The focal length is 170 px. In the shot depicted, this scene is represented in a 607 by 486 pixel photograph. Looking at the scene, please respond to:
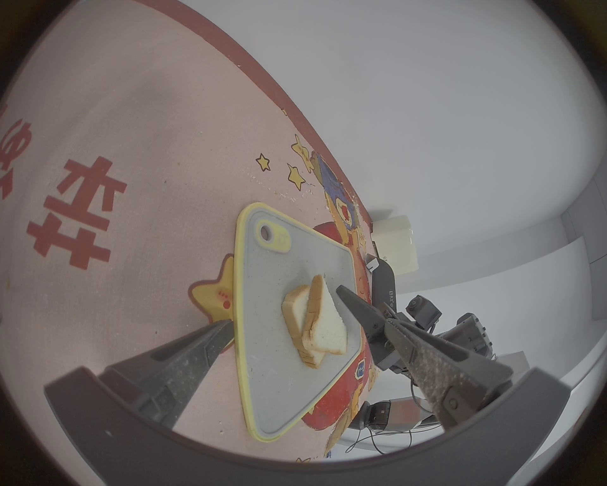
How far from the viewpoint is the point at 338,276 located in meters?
0.251

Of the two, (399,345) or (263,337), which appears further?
(263,337)

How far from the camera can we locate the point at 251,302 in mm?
111

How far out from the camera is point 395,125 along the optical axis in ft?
1.042

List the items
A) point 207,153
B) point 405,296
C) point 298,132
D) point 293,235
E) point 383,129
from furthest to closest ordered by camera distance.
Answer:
1. point 405,296
2. point 383,129
3. point 298,132
4. point 293,235
5. point 207,153

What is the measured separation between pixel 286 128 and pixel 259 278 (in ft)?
0.759

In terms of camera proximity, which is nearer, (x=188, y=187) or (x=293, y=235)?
(x=188, y=187)

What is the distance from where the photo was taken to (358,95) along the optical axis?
0.262 metres

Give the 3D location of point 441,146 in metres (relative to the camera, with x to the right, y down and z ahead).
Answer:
(0.394, -0.279, 0.345)

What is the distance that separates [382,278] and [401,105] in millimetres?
437

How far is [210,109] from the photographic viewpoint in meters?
0.110

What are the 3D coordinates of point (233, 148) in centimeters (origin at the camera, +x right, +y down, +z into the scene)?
(-6.5, -8.5, 13.0)

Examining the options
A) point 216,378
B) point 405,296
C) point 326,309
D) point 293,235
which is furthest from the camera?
point 405,296

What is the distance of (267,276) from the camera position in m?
0.131

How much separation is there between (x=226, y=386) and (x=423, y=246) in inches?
54.87

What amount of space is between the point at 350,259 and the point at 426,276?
4.286 feet

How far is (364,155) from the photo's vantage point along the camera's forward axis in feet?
1.360

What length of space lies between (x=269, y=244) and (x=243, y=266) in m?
0.034

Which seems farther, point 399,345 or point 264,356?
point 264,356

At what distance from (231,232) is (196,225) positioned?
2.7 centimetres

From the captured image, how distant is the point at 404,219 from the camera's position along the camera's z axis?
23.28 inches

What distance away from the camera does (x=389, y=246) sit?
597mm

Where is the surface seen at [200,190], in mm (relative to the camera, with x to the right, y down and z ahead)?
(-71, -35, 98)
